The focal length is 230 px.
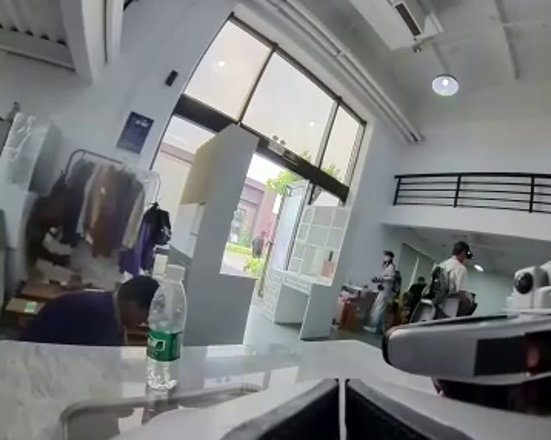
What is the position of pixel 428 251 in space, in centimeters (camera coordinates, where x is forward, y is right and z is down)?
(569.7, 440.8, 81.4)

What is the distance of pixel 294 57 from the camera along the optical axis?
13.437 feet

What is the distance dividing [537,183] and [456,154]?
75.22 inches

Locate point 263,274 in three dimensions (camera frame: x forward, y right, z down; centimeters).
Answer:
(435.9, -23.8, 102.3)

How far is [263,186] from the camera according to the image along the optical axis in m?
4.359

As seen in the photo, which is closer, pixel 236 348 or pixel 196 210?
pixel 236 348

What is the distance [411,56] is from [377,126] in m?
1.802

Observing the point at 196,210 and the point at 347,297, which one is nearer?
the point at 196,210

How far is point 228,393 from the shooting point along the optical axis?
39.1 cm

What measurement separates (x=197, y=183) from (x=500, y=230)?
468.0cm

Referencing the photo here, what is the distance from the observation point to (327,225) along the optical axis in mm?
3407

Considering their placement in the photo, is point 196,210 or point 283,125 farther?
point 283,125

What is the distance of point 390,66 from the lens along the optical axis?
4677 mm

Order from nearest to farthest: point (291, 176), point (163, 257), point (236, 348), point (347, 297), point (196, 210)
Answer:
1. point (236, 348)
2. point (196, 210)
3. point (163, 257)
4. point (347, 297)
5. point (291, 176)

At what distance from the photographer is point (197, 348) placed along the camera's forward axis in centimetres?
56.3

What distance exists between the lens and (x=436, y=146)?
466.5cm

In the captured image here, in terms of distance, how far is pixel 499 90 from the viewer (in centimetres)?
353.2

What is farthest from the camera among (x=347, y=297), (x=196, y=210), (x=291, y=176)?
(x=291, y=176)

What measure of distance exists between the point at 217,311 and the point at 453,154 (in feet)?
18.201

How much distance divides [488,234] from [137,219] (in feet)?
17.713

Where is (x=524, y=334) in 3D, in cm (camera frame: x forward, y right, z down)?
(6.4, 12.3, 5.5)

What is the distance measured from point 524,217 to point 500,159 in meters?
1.442

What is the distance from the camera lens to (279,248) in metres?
4.340
